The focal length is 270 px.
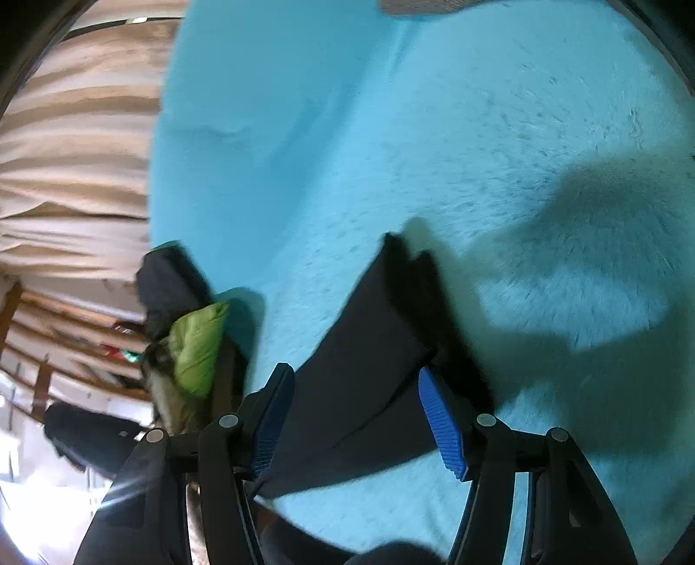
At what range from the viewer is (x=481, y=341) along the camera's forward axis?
0.108 metres

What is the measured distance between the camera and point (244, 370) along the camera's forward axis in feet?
2.987

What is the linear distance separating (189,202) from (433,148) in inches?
25.19

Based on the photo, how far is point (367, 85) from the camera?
1.157 ft

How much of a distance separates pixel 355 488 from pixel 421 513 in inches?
2.86

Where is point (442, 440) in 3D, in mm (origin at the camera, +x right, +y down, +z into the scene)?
(30, 47, 77)

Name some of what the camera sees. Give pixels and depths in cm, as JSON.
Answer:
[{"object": "pants", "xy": [369, 357], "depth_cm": 16.9}]

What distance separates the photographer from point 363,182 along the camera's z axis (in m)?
0.282

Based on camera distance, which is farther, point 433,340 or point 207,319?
point 207,319

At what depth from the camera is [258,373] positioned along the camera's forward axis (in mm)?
630

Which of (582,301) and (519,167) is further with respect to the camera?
(519,167)

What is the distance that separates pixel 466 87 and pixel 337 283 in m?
0.225

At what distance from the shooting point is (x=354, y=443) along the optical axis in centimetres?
17.4

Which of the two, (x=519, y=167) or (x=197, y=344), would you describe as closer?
(x=519, y=167)

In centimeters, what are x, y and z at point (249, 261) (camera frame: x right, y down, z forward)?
(-28.9, -10.2, 70.2)

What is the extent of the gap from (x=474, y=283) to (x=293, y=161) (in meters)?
0.490

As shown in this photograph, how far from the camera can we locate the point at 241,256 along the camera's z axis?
2.267 feet

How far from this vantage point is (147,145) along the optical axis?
1.924 ft
